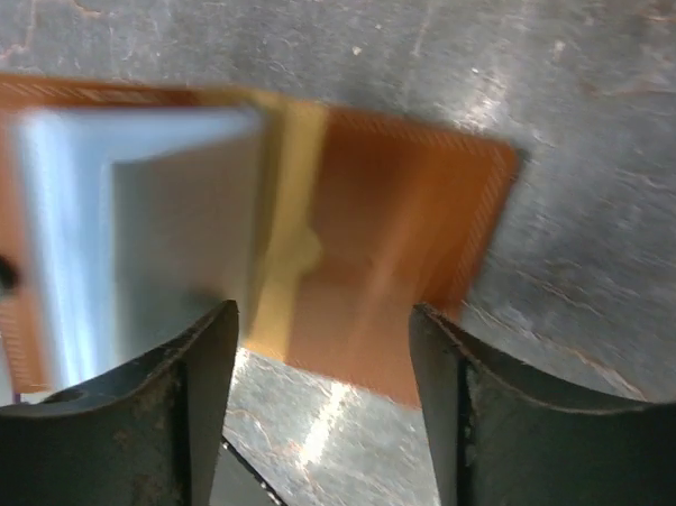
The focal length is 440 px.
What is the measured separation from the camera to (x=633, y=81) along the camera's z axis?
115 mm

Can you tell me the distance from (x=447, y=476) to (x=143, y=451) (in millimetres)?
72

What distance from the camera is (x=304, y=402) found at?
20.9cm

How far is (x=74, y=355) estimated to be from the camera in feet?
0.414

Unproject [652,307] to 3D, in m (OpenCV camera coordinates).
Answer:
(0.087, 0.015, 0.122)

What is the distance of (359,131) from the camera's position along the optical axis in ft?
0.511

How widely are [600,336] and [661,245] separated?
31 millimetres

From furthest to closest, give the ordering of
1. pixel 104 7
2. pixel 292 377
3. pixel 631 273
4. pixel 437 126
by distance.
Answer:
1. pixel 104 7
2. pixel 292 377
3. pixel 437 126
4. pixel 631 273

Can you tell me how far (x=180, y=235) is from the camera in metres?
0.132

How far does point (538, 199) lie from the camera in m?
0.133

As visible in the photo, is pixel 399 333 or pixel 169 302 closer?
pixel 169 302

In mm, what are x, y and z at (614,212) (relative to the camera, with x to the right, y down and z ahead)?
(77, -11, 123)

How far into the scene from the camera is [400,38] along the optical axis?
147 millimetres

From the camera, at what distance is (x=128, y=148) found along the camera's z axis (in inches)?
4.28

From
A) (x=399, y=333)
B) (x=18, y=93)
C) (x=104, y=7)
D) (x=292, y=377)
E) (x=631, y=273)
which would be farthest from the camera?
(x=104, y=7)

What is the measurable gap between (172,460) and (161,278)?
2.32 inches

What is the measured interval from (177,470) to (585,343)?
119mm

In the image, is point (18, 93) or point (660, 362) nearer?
point (18, 93)

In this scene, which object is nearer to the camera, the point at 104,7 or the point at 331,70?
the point at 331,70

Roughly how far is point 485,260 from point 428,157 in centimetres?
3.9

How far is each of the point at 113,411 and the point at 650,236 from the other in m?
0.133

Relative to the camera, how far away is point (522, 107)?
0.130m

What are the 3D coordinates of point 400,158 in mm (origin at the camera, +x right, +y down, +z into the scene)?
(21, -32, 151)
